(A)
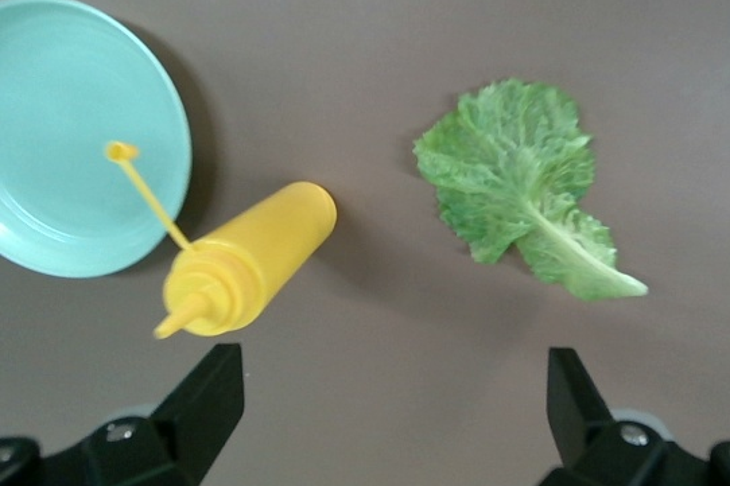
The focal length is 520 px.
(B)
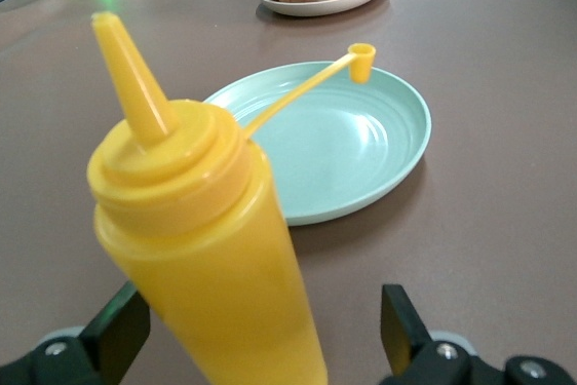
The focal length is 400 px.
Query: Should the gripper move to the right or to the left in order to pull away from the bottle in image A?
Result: Right.
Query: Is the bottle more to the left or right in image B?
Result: Left.
